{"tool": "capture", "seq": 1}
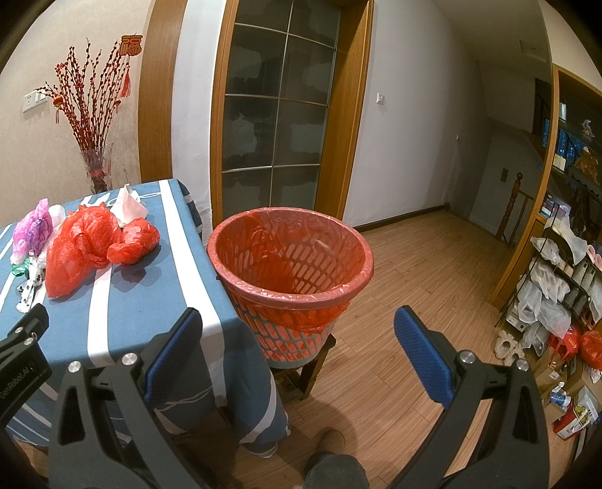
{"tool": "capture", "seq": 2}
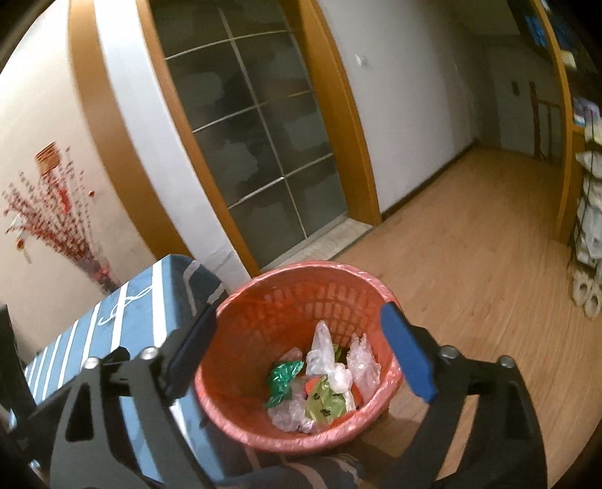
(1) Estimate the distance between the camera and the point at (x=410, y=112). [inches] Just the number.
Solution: 61.2
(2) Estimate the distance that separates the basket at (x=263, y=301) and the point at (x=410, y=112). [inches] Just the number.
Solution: 77.6
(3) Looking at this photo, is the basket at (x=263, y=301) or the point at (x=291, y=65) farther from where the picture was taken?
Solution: point at (x=291, y=65)
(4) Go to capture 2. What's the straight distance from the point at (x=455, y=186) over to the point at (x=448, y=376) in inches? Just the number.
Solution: 93.1
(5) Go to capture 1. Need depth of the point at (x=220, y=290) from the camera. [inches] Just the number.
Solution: 10.3
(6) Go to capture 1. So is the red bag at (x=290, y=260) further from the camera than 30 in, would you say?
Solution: Nope
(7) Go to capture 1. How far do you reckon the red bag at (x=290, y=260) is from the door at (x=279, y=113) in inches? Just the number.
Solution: 50.1
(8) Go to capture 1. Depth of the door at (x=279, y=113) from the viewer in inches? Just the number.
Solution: 55.0
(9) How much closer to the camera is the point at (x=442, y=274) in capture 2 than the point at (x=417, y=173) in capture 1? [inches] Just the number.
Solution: 46.5
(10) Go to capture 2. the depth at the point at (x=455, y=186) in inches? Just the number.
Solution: 71.5
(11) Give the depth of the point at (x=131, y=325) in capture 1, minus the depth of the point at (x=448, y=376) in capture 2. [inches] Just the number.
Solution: 5.1
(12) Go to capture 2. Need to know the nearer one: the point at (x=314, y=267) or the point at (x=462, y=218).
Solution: point at (x=314, y=267)
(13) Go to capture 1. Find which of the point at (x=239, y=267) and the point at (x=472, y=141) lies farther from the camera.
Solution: point at (x=472, y=141)
